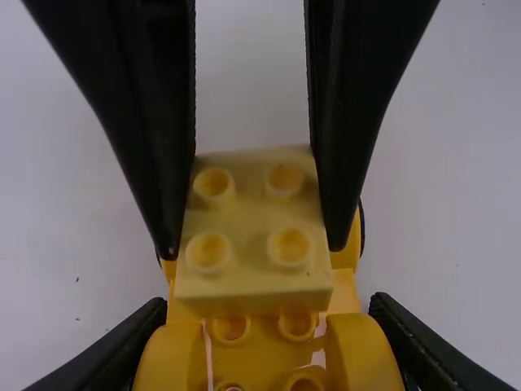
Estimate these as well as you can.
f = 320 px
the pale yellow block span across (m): 0.032
